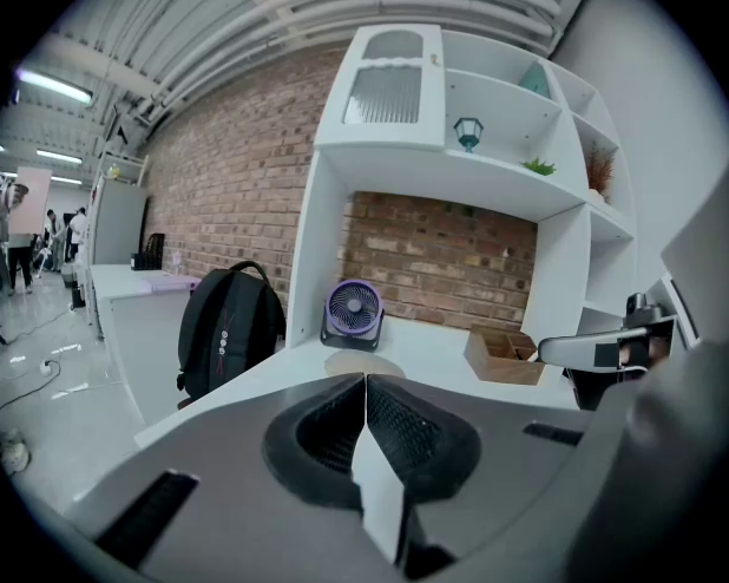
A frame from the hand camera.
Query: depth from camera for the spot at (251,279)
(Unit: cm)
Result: About 47.2 cm.
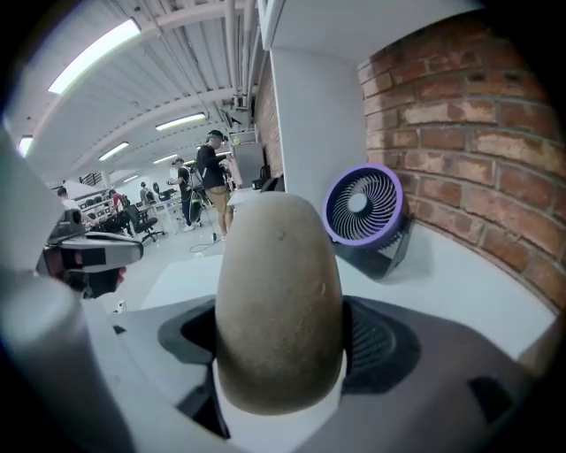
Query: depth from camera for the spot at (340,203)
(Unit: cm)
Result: About 25.7 cm.
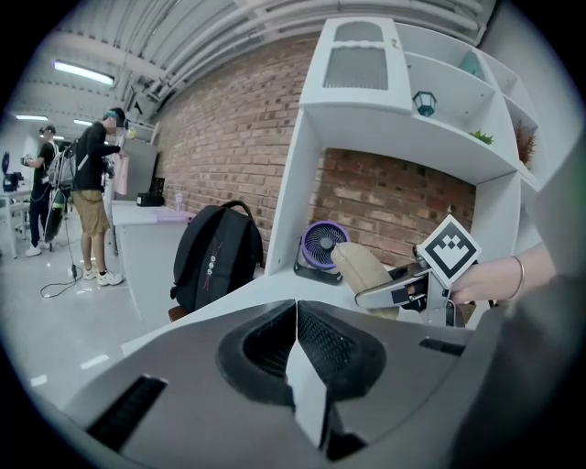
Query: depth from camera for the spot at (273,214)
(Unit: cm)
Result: About 72.1 cm.
